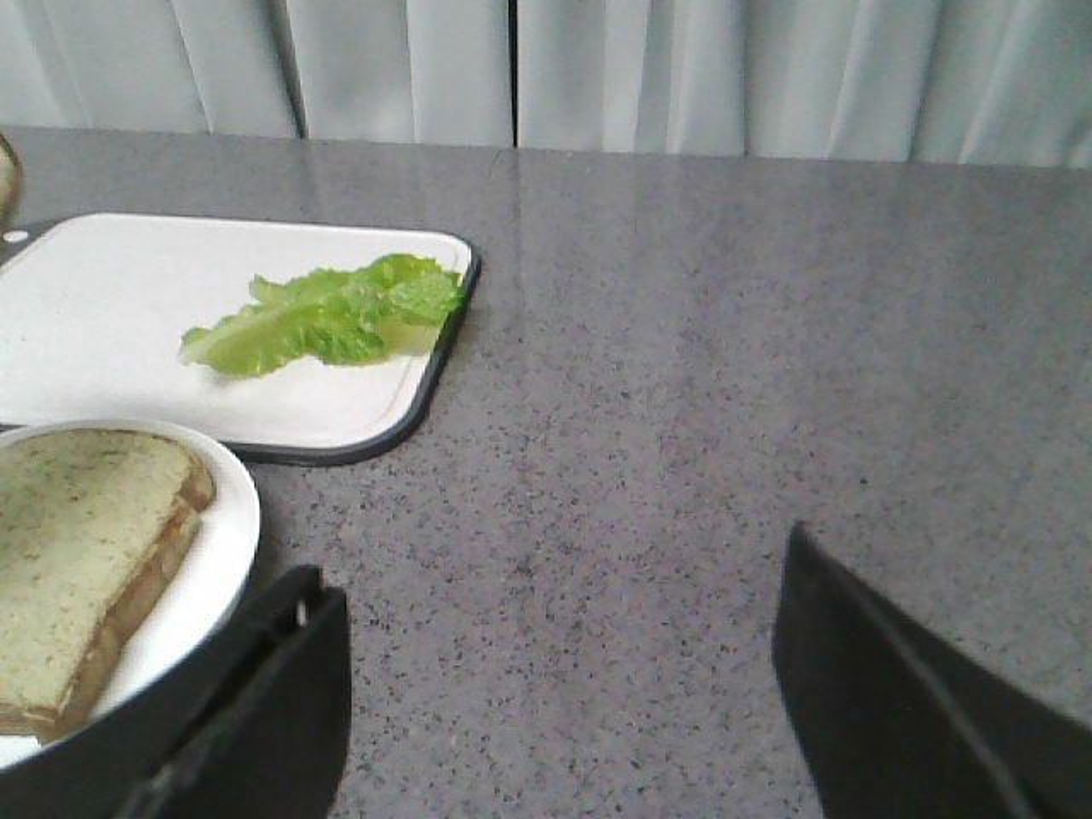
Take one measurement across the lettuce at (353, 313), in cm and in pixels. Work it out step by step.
True span: about 15.2 cm
Endpoints: (182, 341), (463, 295)
Apparent span = sqrt((463 - 182)^2 + (341 - 295)^2) = 285 px
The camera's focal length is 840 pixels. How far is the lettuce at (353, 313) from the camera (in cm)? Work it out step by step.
Distance = focal length * true span / apparent span = 840 * 15.2 / 285 = 44.8 cm
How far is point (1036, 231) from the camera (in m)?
0.613
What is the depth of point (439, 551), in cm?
36.4
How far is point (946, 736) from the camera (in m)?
0.071
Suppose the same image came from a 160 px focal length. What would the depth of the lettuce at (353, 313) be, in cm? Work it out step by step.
Distance = focal length * true span / apparent span = 160 * 15.2 / 285 = 8.5 cm
